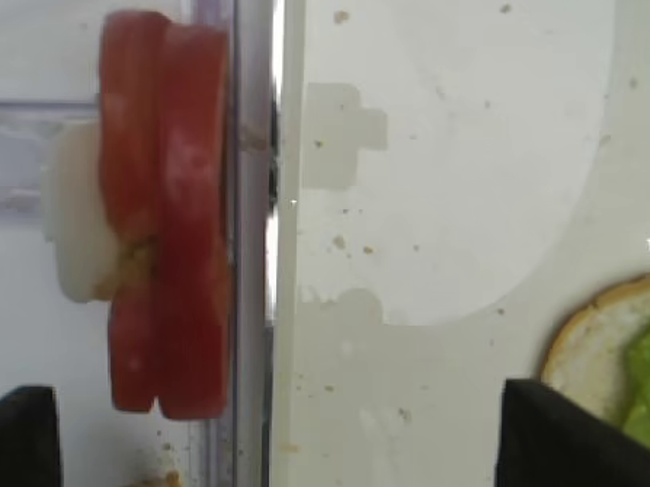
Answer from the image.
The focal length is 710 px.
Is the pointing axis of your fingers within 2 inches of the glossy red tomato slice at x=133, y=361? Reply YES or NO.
YES.
